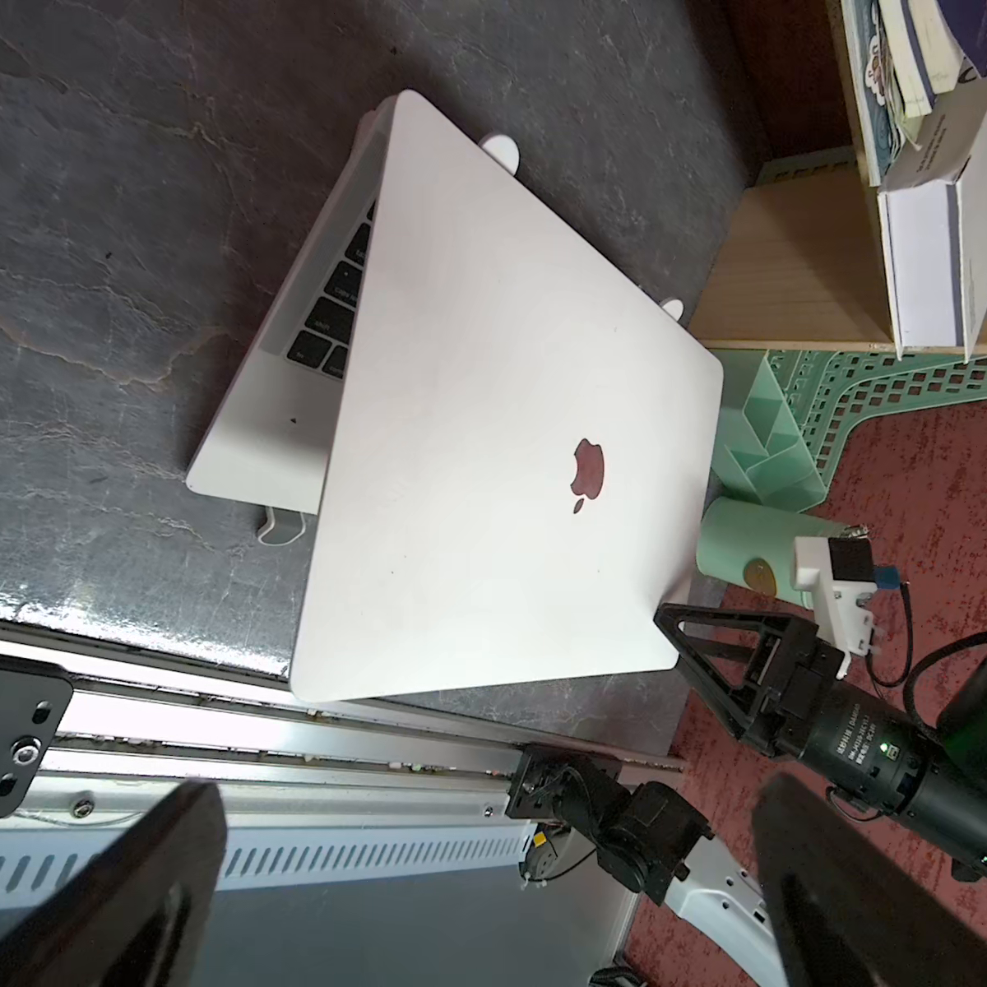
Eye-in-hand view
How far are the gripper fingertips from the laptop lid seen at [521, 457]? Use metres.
0.19
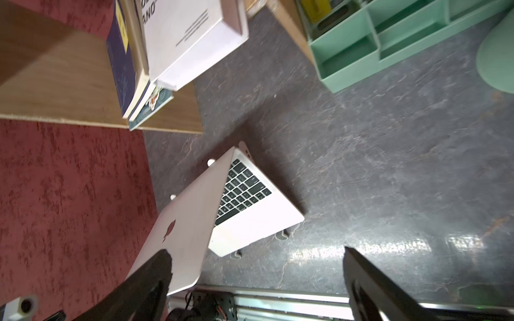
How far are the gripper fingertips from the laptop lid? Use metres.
0.22
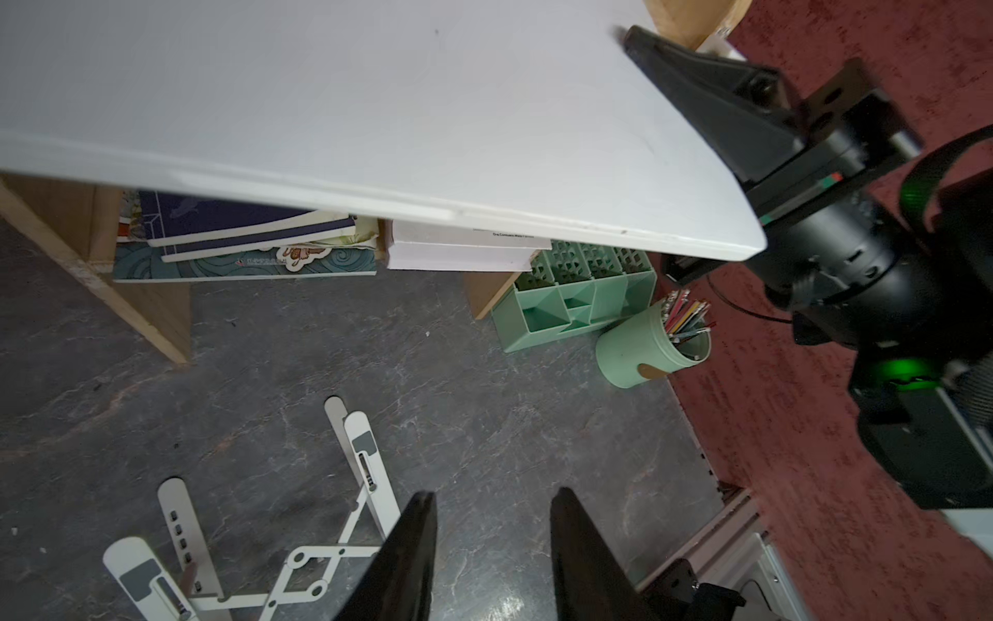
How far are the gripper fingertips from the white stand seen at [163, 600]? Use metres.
0.34
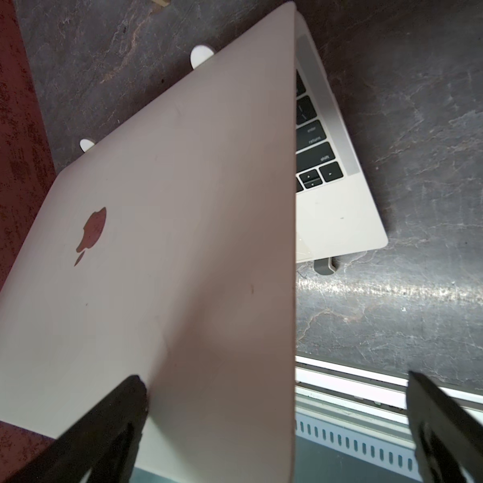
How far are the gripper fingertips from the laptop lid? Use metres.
0.07
